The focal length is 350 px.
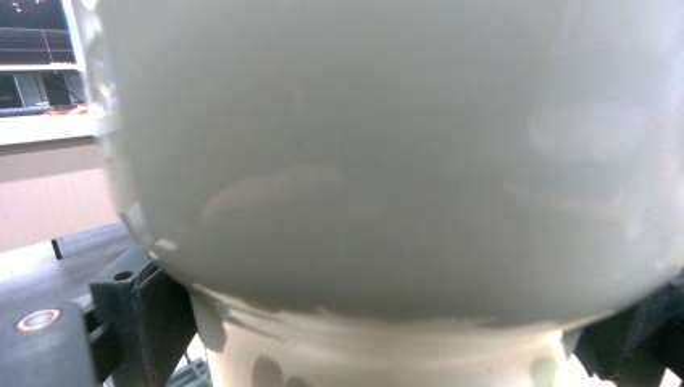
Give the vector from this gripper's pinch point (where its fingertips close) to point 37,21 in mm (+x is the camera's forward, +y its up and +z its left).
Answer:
(1260, 686, 1208)

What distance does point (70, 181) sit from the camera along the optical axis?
1223 mm

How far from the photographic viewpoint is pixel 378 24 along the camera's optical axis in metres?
0.043

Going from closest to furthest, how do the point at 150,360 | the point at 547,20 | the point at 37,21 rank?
the point at 547,20
the point at 150,360
the point at 37,21

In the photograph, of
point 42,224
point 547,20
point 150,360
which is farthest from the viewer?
point 42,224

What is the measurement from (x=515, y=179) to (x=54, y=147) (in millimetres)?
1506

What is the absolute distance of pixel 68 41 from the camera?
1455 millimetres

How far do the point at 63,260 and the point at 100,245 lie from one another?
0.175 m

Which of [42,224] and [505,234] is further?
[42,224]

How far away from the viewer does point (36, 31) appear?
137.7 cm

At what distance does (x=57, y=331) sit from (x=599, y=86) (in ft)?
0.305

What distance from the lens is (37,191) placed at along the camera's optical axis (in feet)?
3.845

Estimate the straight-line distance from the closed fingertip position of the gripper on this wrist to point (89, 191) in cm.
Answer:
148.7

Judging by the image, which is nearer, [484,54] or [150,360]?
[484,54]

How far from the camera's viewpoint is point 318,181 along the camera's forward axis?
0.161 ft

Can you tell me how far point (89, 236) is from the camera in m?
1.993

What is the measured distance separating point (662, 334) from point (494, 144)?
61 millimetres

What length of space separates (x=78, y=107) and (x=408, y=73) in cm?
164.5

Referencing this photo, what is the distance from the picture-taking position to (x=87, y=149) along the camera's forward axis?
1.234 meters

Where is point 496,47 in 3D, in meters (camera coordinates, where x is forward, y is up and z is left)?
(0.043, 0.018, -0.019)

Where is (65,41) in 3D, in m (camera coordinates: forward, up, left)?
(1.446, 0.636, 1.152)

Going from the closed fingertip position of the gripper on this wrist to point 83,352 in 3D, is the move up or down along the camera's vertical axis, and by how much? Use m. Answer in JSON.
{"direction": "down", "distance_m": 0.019}

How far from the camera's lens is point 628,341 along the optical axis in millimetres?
70

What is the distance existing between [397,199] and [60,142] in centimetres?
149.2

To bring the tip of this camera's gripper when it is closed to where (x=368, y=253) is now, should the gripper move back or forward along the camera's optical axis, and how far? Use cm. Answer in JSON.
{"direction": "back", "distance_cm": 6.2}

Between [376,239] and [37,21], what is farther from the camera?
[37,21]

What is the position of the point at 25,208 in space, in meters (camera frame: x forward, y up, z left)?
(1.163, -0.051, 1.061)
